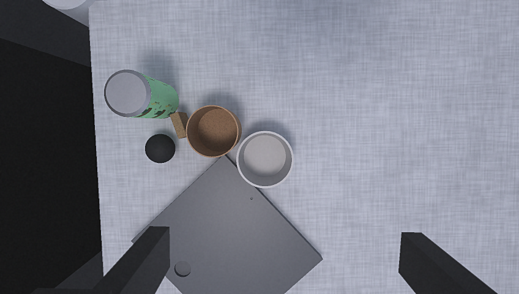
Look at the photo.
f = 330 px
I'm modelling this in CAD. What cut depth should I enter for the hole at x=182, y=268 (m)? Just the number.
0.006
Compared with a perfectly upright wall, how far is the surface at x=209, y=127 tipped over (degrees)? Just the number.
90
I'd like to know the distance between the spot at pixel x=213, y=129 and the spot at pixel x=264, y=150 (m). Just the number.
0.082
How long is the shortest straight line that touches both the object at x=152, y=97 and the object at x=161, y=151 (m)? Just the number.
0.022
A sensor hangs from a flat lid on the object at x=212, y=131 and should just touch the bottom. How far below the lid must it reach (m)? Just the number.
0.071
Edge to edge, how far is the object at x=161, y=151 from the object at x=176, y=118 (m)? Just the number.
0.016
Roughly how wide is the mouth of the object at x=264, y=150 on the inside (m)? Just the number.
0.073
